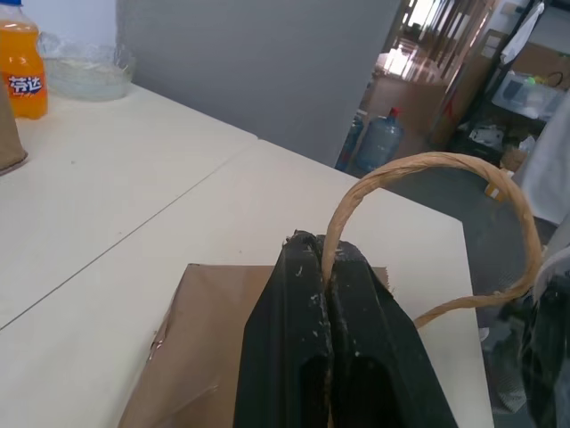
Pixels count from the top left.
Can you tell if the spot at pixel column 74, row 56 is closer to the camera than the spot at pixel column 454, row 260?
A. Yes
B. No
B. No
Estimate how far from the lens the spot at pixel column 216, row 263 is.
A. 0.764 meters
B. 0.357 meters
C. 0.167 meters
D. 1.635 meters
B. 0.357 meters
Does the spot at pixel column 12, row 93 appear deeper in the image than the spot at pixel column 48, row 105?
A. Yes
B. No
B. No
So how far is the spot at pixel column 216, row 263 from the spot at pixel column 328, row 298?
A. 0.299 meters
B. 0.121 meters
C. 0.190 meters
D. 0.077 meters
A. 0.299 meters
Tell me the distance from the camera to the spot at pixel column 92, row 269.
A. 0.307 meters
B. 2.510 meters
C. 1.246 meters
D. 0.618 meters
A. 0.307 meters
